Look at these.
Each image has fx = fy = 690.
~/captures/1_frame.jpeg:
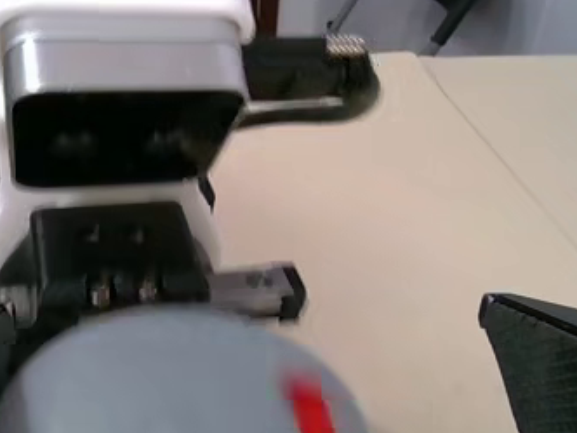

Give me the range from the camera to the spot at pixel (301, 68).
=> 6 inches
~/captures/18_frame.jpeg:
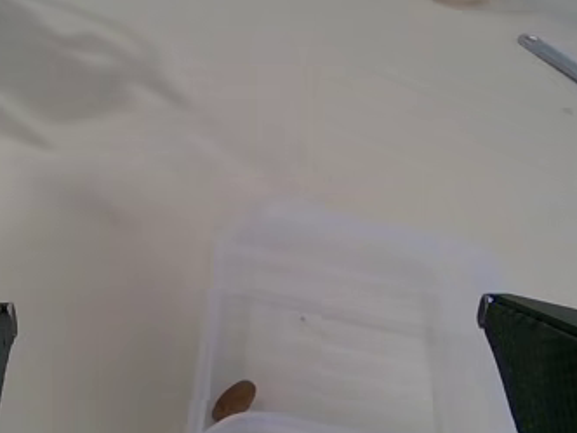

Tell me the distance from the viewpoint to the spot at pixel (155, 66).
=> 15 inches
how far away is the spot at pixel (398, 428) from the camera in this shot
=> 9 inches
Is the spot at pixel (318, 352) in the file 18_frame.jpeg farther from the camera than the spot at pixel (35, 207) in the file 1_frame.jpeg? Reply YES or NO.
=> YES
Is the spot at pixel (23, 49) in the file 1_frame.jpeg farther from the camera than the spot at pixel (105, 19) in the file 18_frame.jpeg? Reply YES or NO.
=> NO
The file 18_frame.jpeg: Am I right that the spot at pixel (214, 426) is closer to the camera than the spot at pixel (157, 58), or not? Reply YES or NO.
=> YES
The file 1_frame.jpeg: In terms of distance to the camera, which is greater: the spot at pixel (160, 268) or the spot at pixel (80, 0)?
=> The spot at pixel (160, 268)
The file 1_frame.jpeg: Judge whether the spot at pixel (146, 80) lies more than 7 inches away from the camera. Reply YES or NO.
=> NO
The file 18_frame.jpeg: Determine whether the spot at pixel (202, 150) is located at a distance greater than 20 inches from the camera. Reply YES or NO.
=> NO
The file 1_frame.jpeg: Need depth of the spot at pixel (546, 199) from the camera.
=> 19 inches
